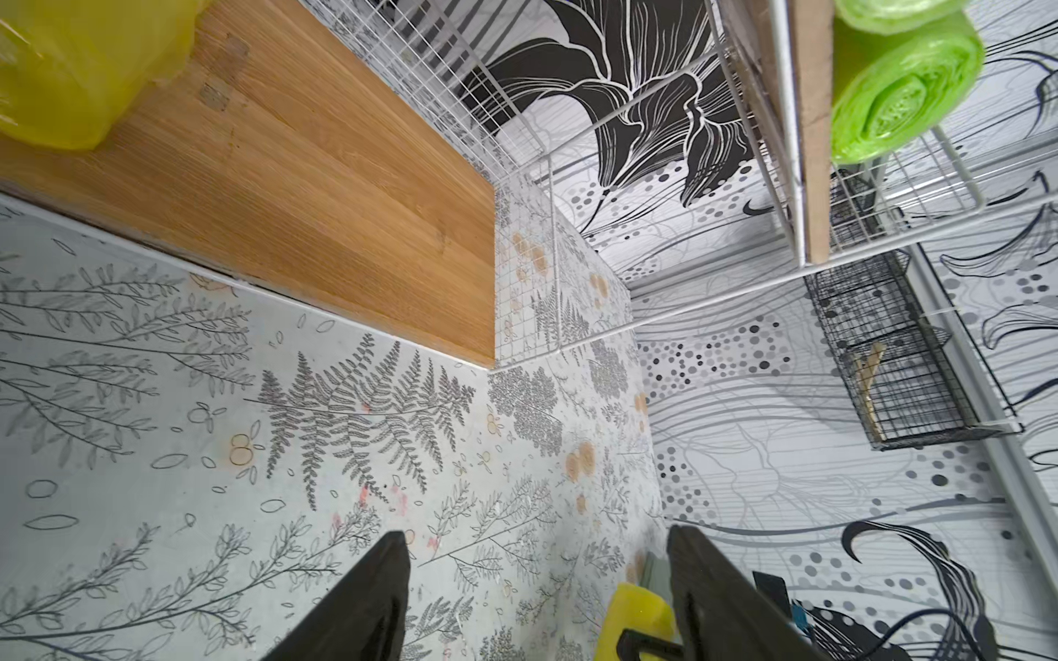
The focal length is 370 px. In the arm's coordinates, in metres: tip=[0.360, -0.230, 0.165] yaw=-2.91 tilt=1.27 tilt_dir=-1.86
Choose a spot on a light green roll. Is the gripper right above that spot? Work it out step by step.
Light green roll: at (890, 23)
Where the gripper would land: (249, 549)
Error right in the picture ≈ 0.007 m
Error up in the picture ≈ 0.121 m
Picture right, in the arm's axes = (cos(yaw), sin(yaw)) = (cos(-2.91), sin(-2.91)) = (-0.973, -0.230)
Picture up, in the arm's axes = (-sin(yaw), cos(yaw)) = (0.230, -0.973)
Move = error right × picture right + error up × picture up = 0.007 × (-0.973, -0.230) + 0.121 × (0.230, -0.973) = (0.021, -0.119) m
Goal = tip + move = (0.360, -0.230) + (0.021, -0.119) = (0.381, -0.349) m
Distance to move = √(0.021² + (-0.119)²) = 0.121 m
Lined up (within 0.02 m)? 0.121 ≥ 0.02, so no
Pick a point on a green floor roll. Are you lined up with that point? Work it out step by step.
Green floor roll: at (905, 76)
Where the gripper would land: (249, 549)
Error right in the picture ≈ 0.031 m
Error up in the picture ≈ 0.125 m
Picture right, in the arm's axes = (cos(yaw), sin(yaw)) = (cos(-2.91), sin(-2.91)) = (-0.973, -0.230)
Picture up, in the arm's axes = (-sin(yaw), cos(yaw)) = (0.230, -0.973)
Move = error right × picture right + error up × picture up = 0.031 × (-0.973, -0.230) + 0.125 × (0.230, -0.973) = (-0.001, -0.129) m
Goal = tip + move = (0.360, -0.230) + (-0.001, -0.129) = (0.359, -0.359) m
Distance to move = √((-0.001)² + (-0.129)²) = 0.129 m
Lined up (within 0.02 m)? 0.129 ≥ 0.02, so no
